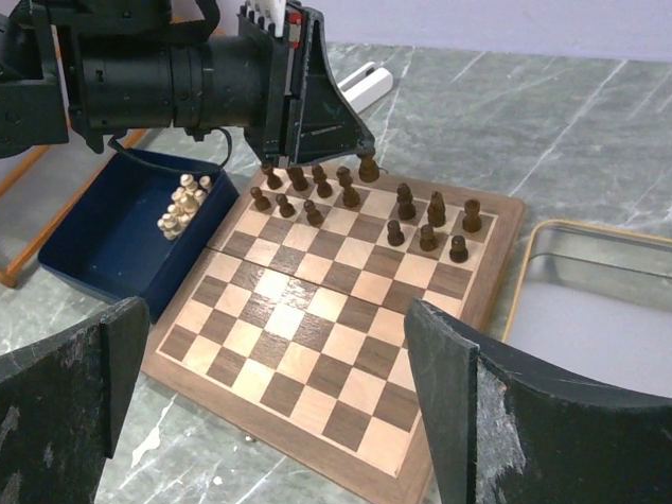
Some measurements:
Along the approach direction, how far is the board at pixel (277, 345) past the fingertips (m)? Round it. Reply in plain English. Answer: The axial distance from the jaws to the board is 0.12 m.
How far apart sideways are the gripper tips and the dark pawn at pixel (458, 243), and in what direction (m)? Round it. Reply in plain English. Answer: Measured sideways from the fingers, the position of the dark pawn at pixel (458, 243) is 0.14 m right.
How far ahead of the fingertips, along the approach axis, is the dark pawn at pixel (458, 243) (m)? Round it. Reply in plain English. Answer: The axial distance from the jaws to the dark pawn at pixel (458, 243) is 0.17 m.
